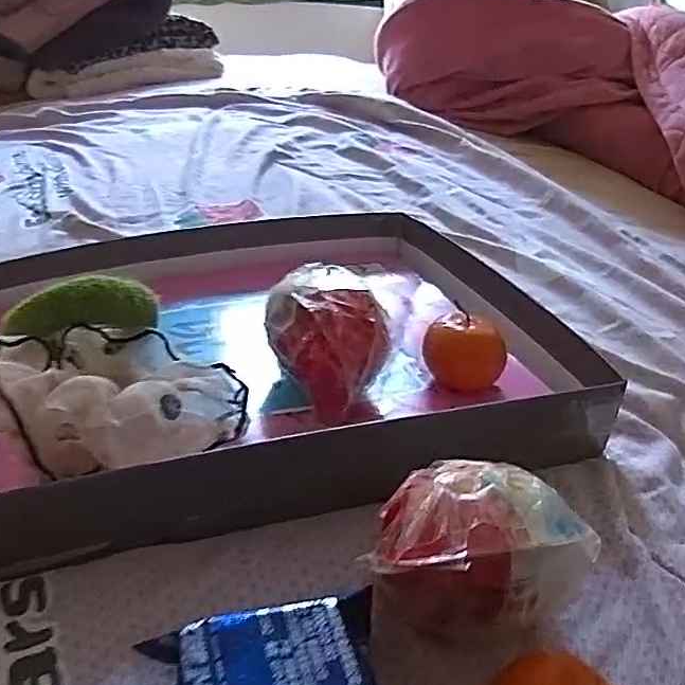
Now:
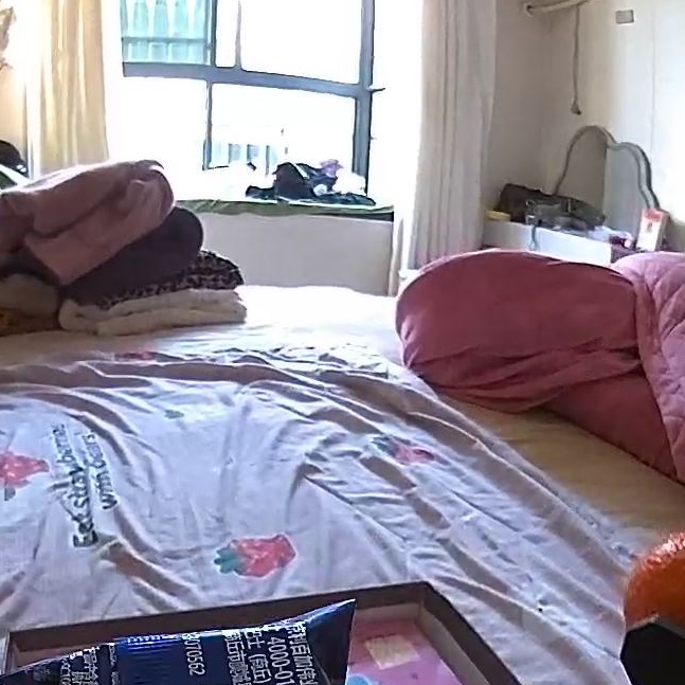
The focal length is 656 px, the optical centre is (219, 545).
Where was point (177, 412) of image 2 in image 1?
[143, 129]
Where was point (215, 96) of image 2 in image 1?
out of view
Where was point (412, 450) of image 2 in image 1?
[393, 146]
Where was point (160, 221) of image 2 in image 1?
out of view
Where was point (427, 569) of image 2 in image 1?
hidden
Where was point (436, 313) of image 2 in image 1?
[419, 41]
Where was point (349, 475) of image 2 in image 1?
[324, 160]
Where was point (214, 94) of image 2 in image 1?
out of view
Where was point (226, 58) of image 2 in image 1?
out of view
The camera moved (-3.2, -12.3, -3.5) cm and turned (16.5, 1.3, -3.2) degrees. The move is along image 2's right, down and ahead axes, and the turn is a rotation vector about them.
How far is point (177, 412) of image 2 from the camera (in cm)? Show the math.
Same point in image 1: (143, 129)
Lens distortion: too large to triangulate
Estimated depth ≈ 80.5 cm
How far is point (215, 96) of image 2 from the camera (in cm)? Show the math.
Same point in image 1: out of view, so can't triangulate
Estimated depth ≈ 291.9 cm
